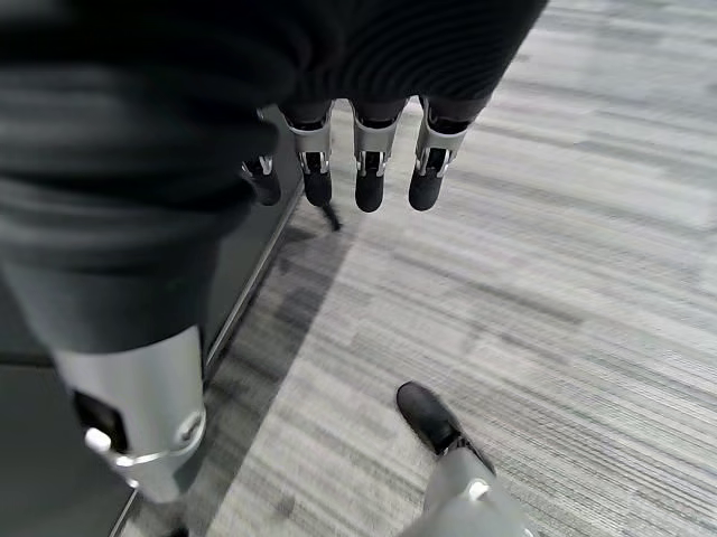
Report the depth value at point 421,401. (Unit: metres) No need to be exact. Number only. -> 0.58
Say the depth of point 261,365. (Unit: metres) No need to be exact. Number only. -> 0.71
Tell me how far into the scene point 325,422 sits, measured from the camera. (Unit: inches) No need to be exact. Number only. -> 25
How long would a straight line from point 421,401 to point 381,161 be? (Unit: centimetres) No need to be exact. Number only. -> 50
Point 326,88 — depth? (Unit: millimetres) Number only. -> 75
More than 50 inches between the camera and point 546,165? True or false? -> false
